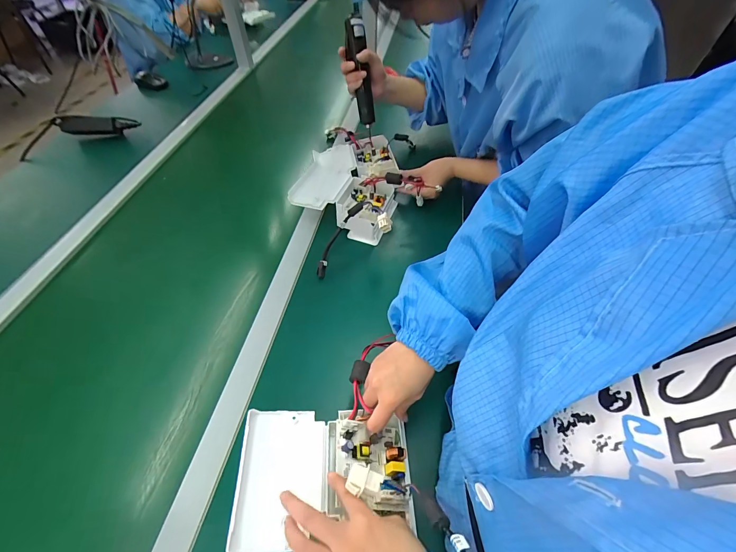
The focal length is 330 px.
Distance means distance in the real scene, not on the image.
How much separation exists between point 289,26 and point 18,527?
2.21 meters

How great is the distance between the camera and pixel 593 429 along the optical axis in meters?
0.18

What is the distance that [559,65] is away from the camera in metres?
0.45

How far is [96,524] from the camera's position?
2.532 ft

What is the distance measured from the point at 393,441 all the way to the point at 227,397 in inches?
9.30

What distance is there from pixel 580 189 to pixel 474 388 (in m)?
0.18

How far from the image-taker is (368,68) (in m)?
0.71

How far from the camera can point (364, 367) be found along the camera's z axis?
1.392 ft

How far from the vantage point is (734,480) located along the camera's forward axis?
12.9 cm

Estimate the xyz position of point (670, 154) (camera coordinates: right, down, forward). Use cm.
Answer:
(18.6, -7.5, 20.7)

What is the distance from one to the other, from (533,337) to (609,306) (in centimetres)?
5.6

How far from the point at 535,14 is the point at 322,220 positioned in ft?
1.48

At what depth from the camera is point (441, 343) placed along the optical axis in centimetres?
36.6

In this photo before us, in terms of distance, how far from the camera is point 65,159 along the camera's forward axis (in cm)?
89.2

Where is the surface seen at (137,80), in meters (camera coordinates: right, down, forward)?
(-0.733, -0.620, 1.063)

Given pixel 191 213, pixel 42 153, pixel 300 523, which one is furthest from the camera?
pixel 191 213

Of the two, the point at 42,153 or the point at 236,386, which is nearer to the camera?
the point at 236,386

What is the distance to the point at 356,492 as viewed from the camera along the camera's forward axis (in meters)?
0.31

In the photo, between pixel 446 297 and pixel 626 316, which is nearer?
pixel 626 316

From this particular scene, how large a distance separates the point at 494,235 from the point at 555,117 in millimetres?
250

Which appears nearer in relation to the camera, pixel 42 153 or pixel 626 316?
pixel 626 316

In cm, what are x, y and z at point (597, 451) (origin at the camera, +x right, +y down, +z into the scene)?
(11.9, 9.1, 17.4)

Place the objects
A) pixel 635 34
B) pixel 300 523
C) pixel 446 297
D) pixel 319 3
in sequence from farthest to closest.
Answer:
pixel 319 3, pixel 635 34, pixel 446 297, pixel 300 523
